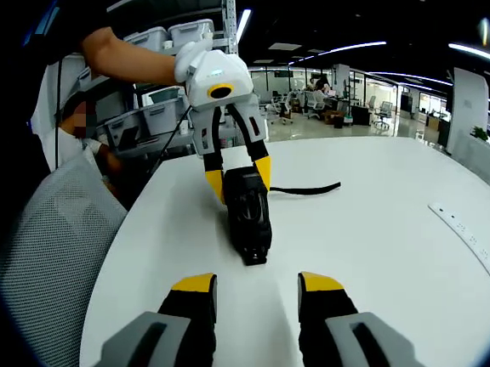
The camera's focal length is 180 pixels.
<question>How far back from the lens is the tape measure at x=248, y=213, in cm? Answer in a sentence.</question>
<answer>That's 18.4 cm.</answer>
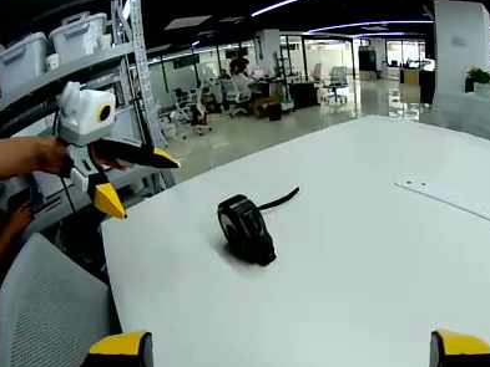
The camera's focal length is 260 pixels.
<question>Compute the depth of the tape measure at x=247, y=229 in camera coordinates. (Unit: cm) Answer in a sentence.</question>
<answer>I'd estimate 36.3 cm.</answer>
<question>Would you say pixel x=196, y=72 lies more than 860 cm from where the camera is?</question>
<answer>no</answer>
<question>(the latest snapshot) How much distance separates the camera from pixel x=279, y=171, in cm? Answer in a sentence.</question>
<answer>Pixel x=279, y=171 sits about 67.4 cm away.</answer>
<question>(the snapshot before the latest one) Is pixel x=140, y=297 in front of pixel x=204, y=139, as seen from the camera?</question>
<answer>yes</answer>
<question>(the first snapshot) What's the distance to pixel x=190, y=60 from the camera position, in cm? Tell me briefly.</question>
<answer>Maybe 15.6 cm.</answer>
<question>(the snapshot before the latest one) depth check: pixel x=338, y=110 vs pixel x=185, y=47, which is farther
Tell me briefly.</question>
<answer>Looks like pixel x=338, y=110.</answer>
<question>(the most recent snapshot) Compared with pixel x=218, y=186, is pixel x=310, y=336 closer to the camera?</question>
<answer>yes</answer>
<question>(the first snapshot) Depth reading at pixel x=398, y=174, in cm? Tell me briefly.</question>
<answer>About 31.9 cm from the camera.</answer>
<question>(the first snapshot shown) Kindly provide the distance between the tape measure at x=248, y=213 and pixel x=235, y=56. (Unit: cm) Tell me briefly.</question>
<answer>About 17.9 cm, straight-line.</answer>
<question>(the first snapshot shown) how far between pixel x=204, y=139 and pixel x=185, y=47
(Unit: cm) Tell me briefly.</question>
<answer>Approximately 12.0 cm.</answer>
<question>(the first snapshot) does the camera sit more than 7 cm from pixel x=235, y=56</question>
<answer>yes</answer>
